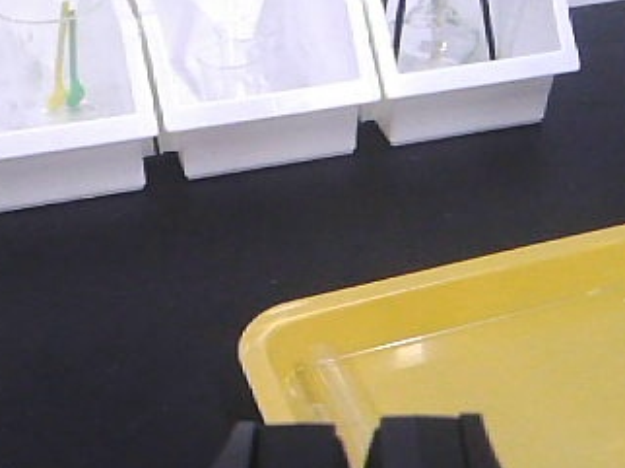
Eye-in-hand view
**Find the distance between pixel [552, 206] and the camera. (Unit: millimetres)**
667

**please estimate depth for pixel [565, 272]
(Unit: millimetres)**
564

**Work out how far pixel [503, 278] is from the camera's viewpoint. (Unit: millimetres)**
552

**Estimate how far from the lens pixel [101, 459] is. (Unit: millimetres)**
487

